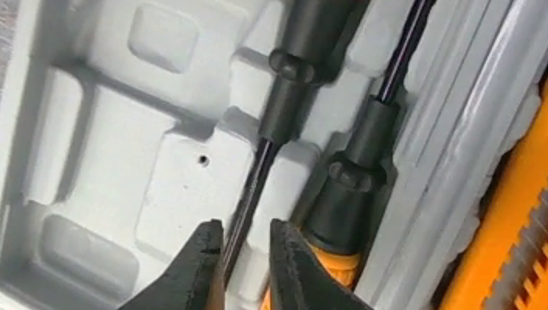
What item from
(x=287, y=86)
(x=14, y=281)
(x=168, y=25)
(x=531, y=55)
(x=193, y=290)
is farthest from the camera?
(x=14, y=281)

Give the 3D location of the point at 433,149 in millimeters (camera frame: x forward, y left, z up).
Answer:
(161, -38, 1)

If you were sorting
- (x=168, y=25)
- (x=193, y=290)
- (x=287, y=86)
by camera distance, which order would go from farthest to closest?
(x=168, y=25)
(x=287, y=86)
(x=193, y=290)

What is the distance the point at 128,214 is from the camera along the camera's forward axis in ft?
0.679

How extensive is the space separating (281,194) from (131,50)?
6.3 cm

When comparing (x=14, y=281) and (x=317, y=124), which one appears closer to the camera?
(x=317, y=124)

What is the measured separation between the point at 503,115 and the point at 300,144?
0.053 m

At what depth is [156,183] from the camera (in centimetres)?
19.3

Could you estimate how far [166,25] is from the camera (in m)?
0.192

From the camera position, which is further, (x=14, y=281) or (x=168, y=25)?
(x=14, y=281)

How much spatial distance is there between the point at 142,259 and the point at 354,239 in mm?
72

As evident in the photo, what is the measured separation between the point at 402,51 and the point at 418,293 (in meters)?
0.061

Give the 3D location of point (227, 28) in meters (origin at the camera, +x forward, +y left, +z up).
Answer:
(0.187, 0.013, 0.035)

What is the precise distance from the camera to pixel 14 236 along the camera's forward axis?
21.0 centimetres

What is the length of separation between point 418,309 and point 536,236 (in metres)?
0.034

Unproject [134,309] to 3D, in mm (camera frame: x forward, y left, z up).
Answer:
(94, 20, -22)

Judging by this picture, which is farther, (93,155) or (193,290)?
(93,155)

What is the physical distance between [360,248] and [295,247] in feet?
0.186

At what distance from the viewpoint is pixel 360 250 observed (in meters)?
0.175

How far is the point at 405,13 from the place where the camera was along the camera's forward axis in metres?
0.162

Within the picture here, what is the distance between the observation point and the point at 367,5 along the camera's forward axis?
0.164 meters

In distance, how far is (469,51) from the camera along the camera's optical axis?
15.3 centimetres

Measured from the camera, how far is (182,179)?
190 mm
